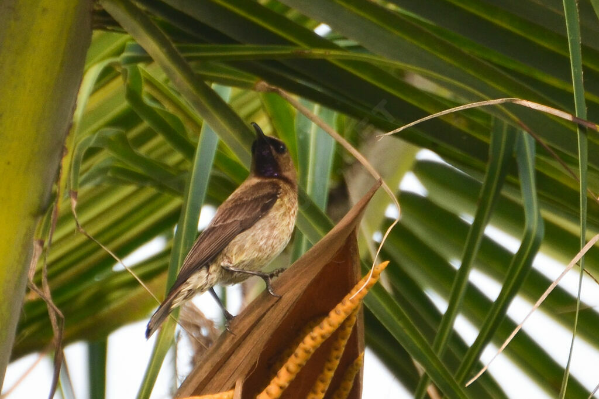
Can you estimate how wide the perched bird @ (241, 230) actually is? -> ~1.6 inches
